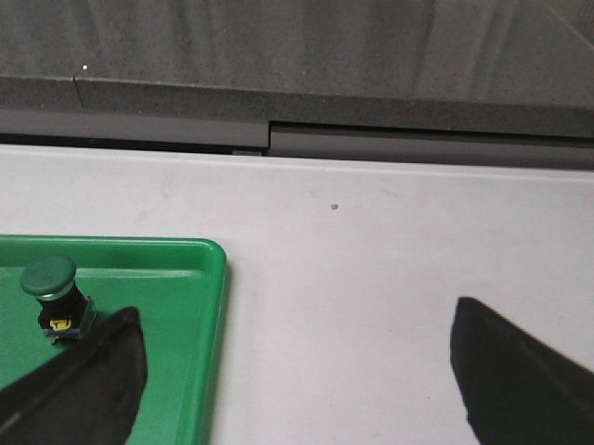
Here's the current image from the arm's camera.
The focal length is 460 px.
What's the depth of the green tray seen at (x=168, y=277) in this frame, in centimeters? Answer: 44.5 centimetres
L/R offset to the round green cap seen at (x=48, y=273) from the tips, in centimeters? Answer: 18.8 centimetres to the left
What's the lateral misalignment of the green tray seen at (x=168, y=277) relative to the jaws, in centimeters? Answer: 12.7 centimetres to the left
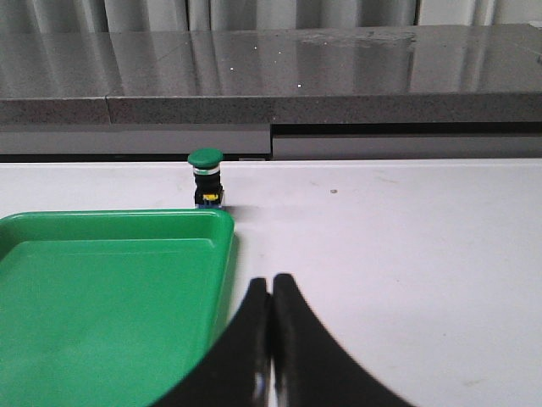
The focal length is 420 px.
What's the depth of the green tray seen at (x=110, y=294) in this frame, in centimeters? Answer: 37.3 centimetres
L/R offset to the round green cap seen at (x=204, y=158) from the tips, in centimeters? Answer: 7.2 centimetres to the left
What's the lateral misalignment of the green tray seen at (x=110, y=294) relative to the jaws, in centimeters? Answer: 14.5 centimetres to the left
